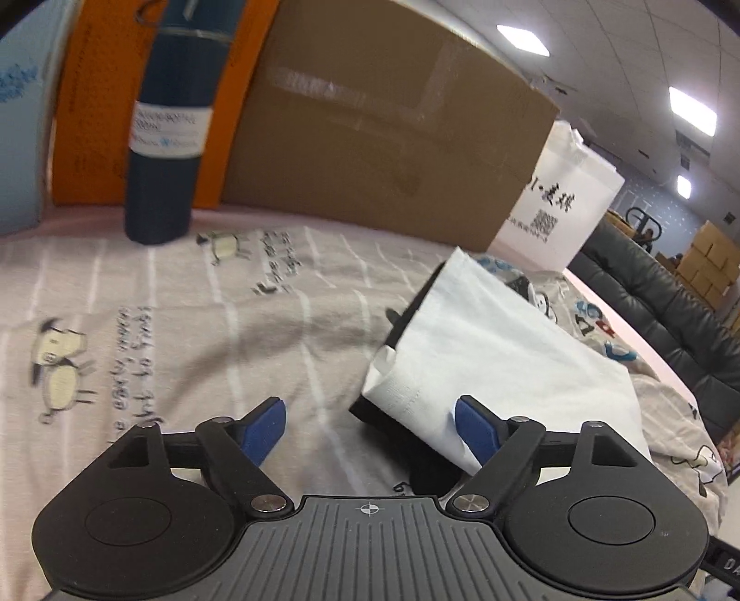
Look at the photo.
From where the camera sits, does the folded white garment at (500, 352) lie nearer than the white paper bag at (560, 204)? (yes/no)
yes
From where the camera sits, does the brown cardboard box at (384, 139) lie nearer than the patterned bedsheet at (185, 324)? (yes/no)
no
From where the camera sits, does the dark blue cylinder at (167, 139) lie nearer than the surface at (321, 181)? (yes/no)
yes
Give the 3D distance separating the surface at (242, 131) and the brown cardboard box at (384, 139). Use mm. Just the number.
156
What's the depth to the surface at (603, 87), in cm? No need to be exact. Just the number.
290
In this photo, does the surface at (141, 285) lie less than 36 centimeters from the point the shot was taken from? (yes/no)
yes
